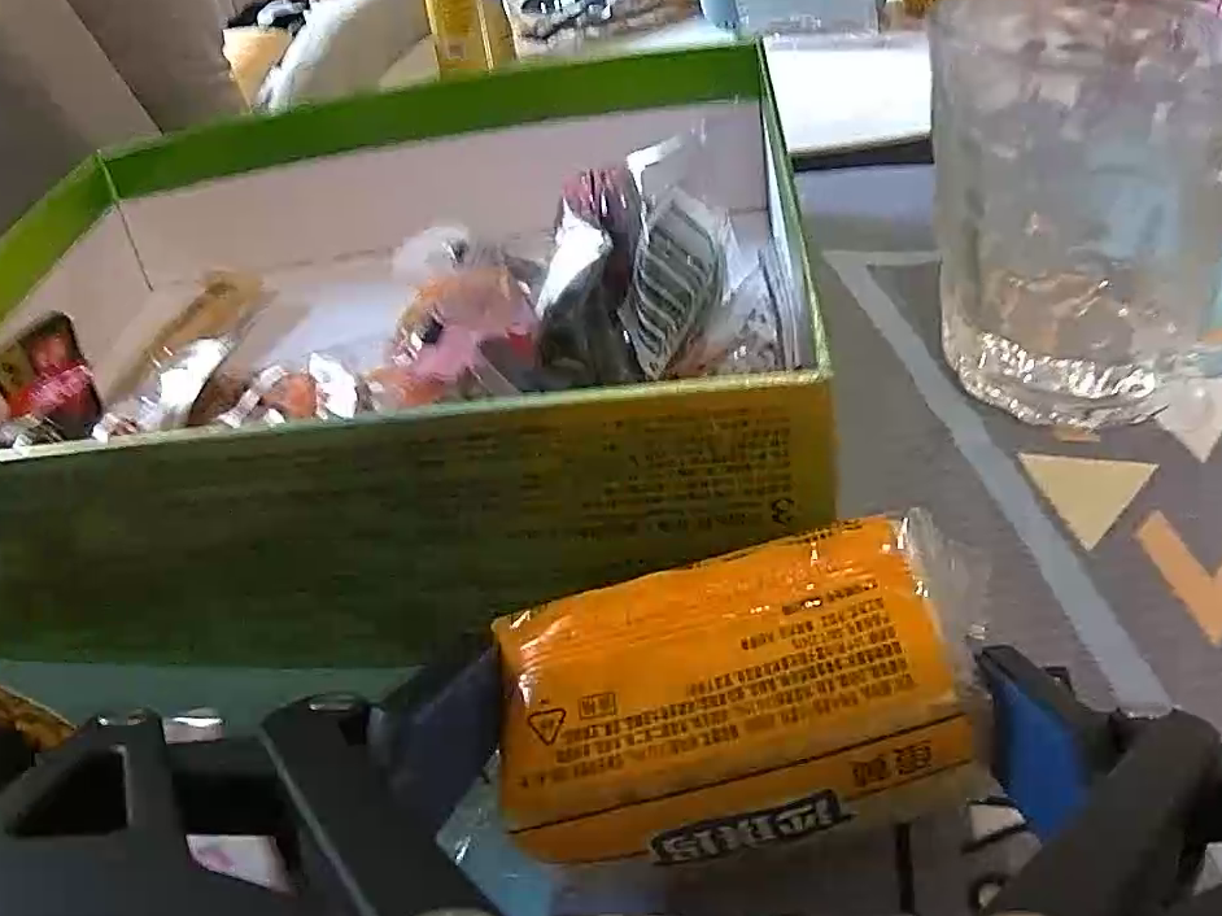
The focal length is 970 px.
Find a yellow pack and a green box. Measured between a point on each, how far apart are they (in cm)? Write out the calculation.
Yellow pack: pixel (789, 689), depth ~ 12.2 cm
Green box: pixel (363, 544), depth ~ 17.8 cm
Difference across the image ~ 8.0 cm
Depth difference = 17.8 - 12.2 = 5.6 cm
Straight-line distance = sqrt(difference across the image**2 + depth difference**2) = sqrt(8.0**2 + 5.6**2) = 9.8 cm
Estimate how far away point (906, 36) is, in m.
0.834
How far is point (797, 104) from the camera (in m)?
0.707
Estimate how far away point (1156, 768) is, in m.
0.078
